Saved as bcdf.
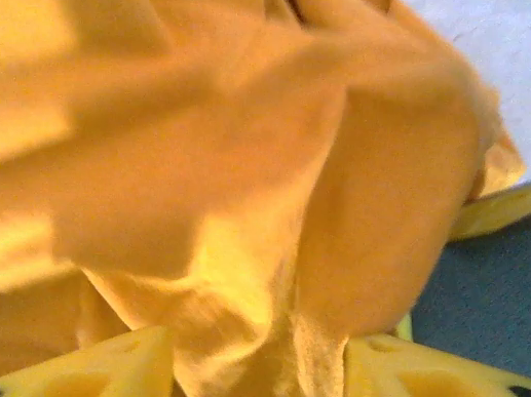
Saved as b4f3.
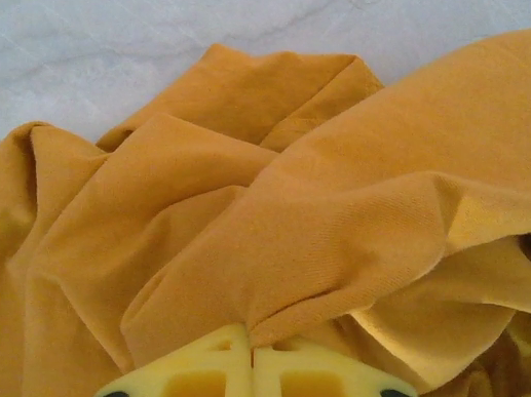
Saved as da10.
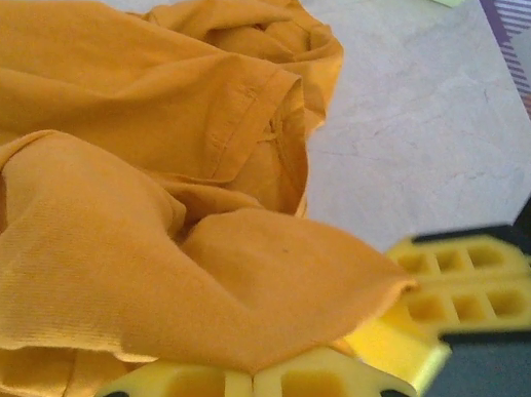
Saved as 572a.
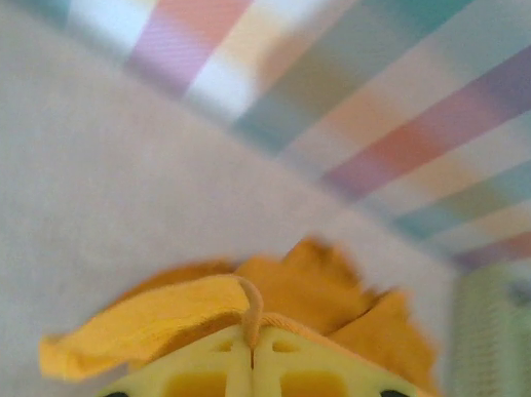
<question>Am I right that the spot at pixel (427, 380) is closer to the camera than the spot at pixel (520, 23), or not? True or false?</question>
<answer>False</answer>
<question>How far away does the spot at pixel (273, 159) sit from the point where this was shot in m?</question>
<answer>0.615 metres</answer>
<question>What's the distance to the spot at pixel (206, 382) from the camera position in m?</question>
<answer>0.073 metres</answer>
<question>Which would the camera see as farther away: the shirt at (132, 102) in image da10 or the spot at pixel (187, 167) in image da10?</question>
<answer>The spot at pixel (187, 167) in image da10</answer>
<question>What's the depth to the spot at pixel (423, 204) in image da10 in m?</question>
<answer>0.395 metres</answer>
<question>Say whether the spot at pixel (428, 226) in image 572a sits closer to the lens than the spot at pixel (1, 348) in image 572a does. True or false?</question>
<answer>False</answer>
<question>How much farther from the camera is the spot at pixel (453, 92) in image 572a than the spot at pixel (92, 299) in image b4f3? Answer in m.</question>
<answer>0.362 metres</answer>
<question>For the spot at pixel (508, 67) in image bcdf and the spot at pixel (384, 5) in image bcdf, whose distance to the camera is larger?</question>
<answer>The spot at pixel (508, 67) in image bcdf</answer>
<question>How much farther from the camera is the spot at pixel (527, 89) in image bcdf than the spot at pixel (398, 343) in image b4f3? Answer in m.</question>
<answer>0.160 metres</answer>
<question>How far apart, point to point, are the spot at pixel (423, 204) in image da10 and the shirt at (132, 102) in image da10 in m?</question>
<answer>0.292 metres</answer>
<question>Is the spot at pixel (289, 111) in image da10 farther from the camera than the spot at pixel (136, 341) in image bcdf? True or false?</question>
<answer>True</answer>
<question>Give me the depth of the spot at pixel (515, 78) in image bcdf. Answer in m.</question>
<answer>0.276 metres</answer>
